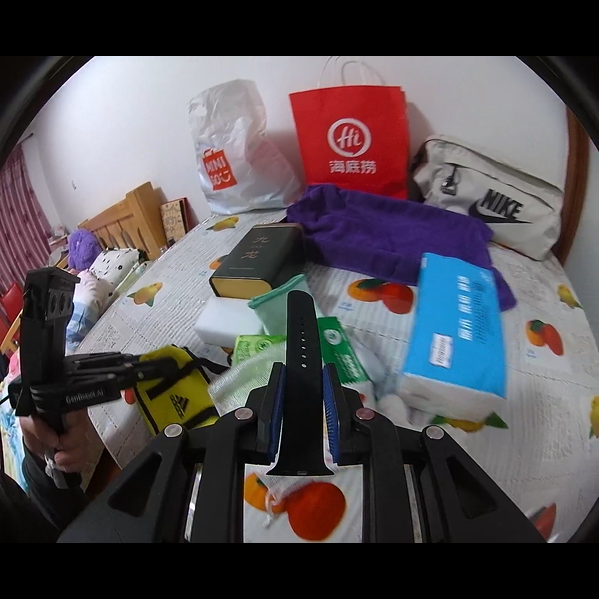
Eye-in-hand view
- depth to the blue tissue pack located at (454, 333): 5.8 inches
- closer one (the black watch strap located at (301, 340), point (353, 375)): the black watch strap located at (301, 340)
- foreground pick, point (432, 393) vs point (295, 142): point (432, 393)
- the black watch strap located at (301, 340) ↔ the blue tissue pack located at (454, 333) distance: 4.6 inches
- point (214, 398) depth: 6.2 inches
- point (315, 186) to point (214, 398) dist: 18.3 inches
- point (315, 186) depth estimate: 18.0 inches
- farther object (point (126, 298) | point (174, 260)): point (174, 260)
